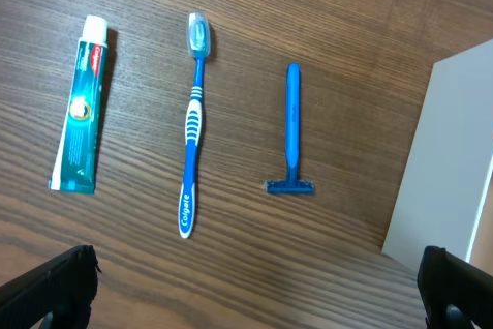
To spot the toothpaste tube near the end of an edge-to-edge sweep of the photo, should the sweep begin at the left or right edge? right
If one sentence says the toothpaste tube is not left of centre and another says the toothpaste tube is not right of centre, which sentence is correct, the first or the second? the second
